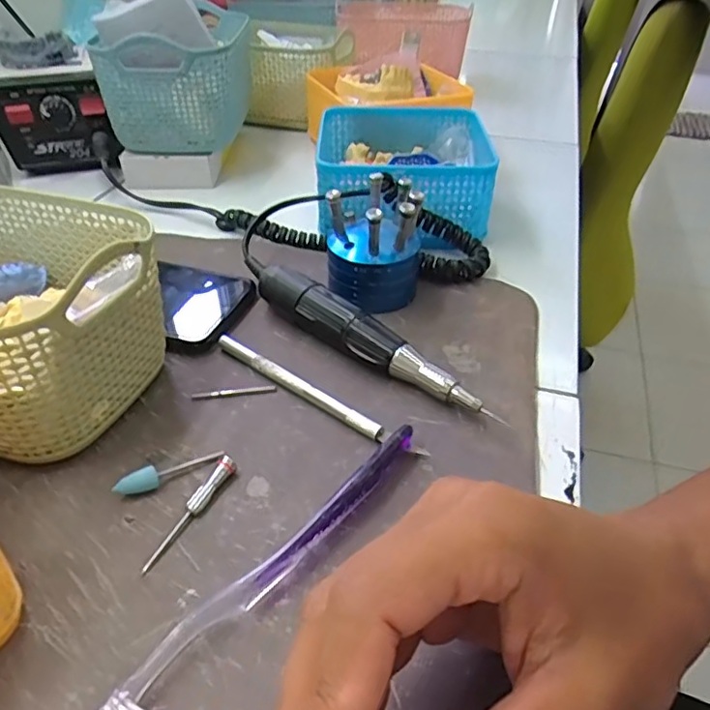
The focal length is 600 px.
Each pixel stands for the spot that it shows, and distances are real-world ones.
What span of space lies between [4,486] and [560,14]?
184.8 cm

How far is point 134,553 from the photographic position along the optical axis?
0.801ft

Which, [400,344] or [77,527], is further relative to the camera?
[400,344]

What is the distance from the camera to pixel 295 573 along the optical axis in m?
0.237

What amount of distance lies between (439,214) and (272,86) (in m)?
0.305

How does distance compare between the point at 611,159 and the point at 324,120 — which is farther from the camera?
the point at 611,159

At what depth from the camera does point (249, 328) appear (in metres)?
0.367

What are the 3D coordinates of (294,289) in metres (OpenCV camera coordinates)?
(-0.036, -0.039, 0.356)

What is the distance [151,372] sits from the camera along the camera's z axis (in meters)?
0.312

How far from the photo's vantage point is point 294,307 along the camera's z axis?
0.351 m

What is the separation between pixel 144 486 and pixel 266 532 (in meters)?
0.059

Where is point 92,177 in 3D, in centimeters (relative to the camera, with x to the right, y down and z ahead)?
(-23.9, -16.2, 54.3)

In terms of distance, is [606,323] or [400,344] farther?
[606,323]

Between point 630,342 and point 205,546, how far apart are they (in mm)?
1518

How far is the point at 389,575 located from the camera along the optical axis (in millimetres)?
143

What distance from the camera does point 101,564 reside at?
0.788ft

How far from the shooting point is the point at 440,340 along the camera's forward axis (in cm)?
35.6

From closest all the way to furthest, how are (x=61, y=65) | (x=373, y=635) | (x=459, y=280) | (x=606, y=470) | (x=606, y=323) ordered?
1. (x=373, y=635)
2. (x=459, y=280)
3. (x=61, y=65)
4. (x=606, y=470)
5. (x=606, y=323)

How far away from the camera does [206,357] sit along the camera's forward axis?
1.125 feet

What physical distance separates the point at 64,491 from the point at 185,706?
0.379 feet

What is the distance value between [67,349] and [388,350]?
15.6 centimetres

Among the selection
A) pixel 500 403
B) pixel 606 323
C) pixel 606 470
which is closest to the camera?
pixel 500 403

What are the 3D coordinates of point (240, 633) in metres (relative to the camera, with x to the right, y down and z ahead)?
(-0.042, 0.102, 0.219)
